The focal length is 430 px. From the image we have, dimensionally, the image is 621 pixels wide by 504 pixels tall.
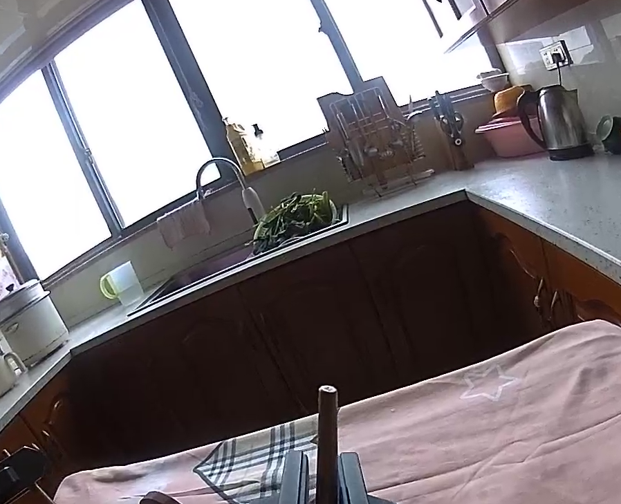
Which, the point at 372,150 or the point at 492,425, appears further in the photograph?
the point at 372,150

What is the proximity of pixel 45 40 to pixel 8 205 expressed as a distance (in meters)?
0.96

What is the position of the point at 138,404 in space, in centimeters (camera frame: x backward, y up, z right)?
(-136.6, -52.2, -62.2)

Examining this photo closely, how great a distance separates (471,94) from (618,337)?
1.41 m

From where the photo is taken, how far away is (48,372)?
1.20m

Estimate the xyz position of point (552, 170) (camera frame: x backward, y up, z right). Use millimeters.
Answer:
(-983, 248, 623)

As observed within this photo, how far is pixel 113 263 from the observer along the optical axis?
1853mm

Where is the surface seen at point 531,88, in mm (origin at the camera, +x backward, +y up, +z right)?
(-1477, 715, 867)

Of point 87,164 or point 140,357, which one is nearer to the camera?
point 140,357

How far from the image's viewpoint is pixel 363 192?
159.2 centimetres

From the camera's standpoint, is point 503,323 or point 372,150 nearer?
point 503,323

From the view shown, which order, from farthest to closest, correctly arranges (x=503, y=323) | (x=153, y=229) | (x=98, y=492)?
1. (x=153, y=229)
2. (x=503, y=323)
3. (x=98, y=492)

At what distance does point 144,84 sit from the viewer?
6.094 ft

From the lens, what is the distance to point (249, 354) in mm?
1290

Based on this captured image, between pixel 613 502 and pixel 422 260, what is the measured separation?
98.8 cm

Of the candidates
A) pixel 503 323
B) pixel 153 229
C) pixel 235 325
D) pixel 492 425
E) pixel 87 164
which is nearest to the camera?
pixel 492 425

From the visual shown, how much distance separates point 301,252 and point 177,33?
1.35 metres

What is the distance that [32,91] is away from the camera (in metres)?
1.86

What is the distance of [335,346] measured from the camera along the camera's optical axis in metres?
1.26

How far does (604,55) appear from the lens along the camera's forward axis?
3.019 feet

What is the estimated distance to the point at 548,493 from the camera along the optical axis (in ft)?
0.77

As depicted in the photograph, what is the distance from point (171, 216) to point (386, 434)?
1563 millimetres

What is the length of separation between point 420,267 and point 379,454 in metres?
0.87
